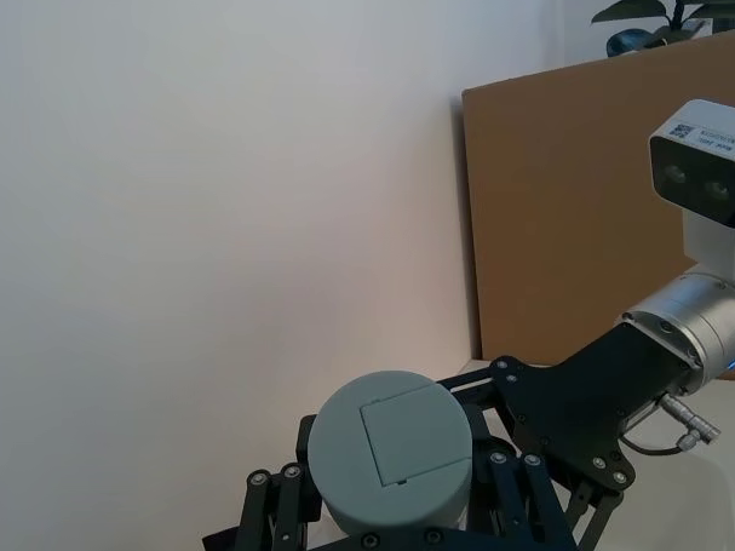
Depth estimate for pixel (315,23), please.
about 0.522 m
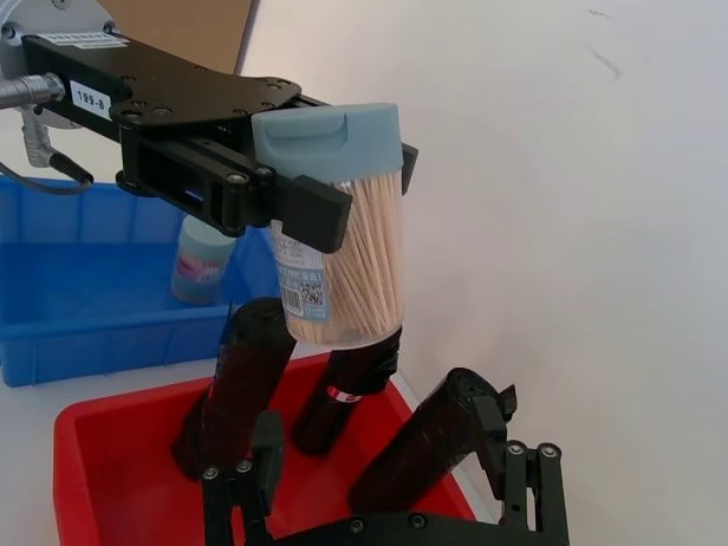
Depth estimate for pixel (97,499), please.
about 0.302 m
